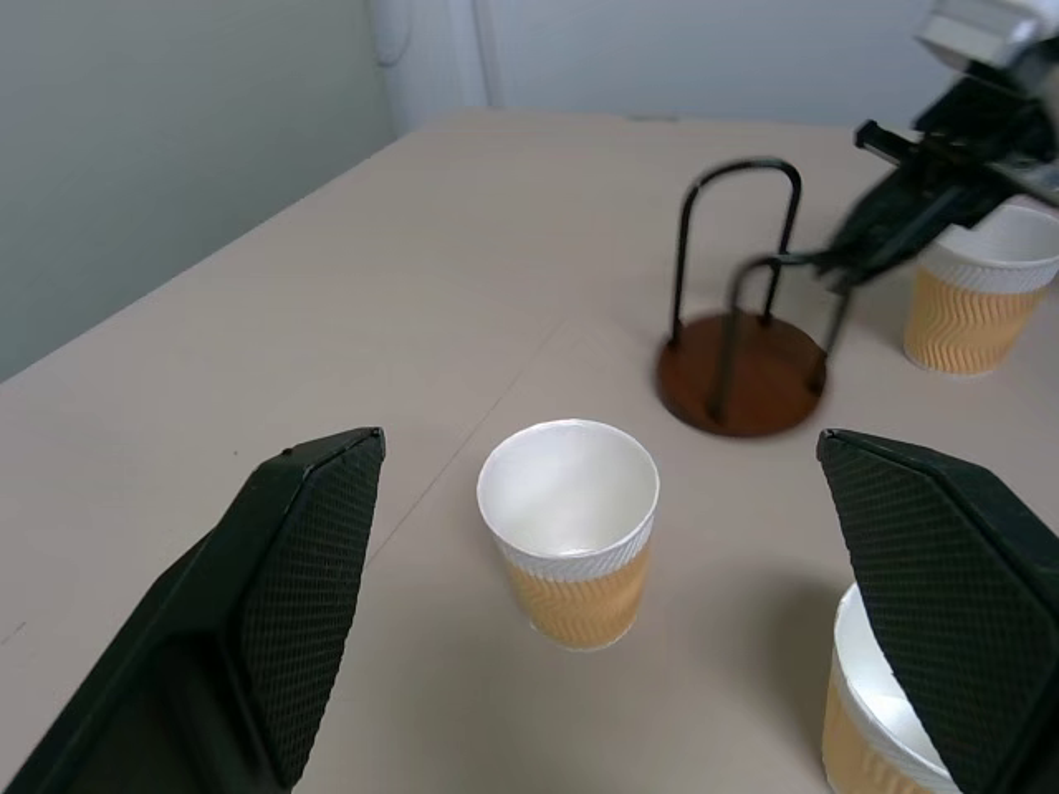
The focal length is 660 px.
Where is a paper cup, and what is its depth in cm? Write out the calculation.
Position in the image: (568, 488)
Edge pixels: (545, 634), (578, 421)
Size in the image = sqrt((578 - 545)^2 + (634 - 421)^2) = 216 px
Physical size: about 9.4 cm
Depth = focal length * physical size / size in the image = 660 * 9.4 / 216 = 28.7 cm
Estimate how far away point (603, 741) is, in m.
0.265
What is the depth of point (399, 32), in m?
0.992
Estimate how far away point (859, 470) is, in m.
0.092
